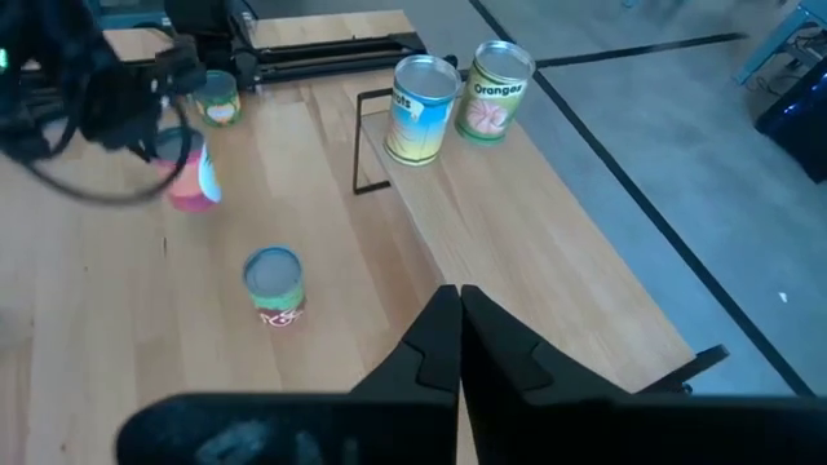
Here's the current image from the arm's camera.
Input: How big is the cylindrical silver-topped can located at (x=427, y=76) along its longest side?
[A] 117 mm
[B] 223 mm
Output: A
Input: From this vantage point, how far off is the green can located at (x=500, y=71)?
[A] 119 mm
[B] 472 mm
[C] 60 mm
[D] 237 mm
Output: B
Input: What's the straight distance from the green can located at (x=500, y=71) over to the cylindrical silver-topped can located at (x=427, y=76)?
[A] 101 mm
[B] 148 mm
Output: A
Input: Hey, how wide's the cylindrical silver-topped can located at (x=427, y=76)?
[A] 35 mm
[B] 62 mm
Output: B
Input: What does the green-labelled can located at (x=274, y=283) measure across?
[A] 55 mm
[B] 28 mm
Output: A
Input: distance camera the green-labelled can located at (x=274, y=283)
[A] 182 mm
[B] 447 mm
[C] 285 mm
Output: B
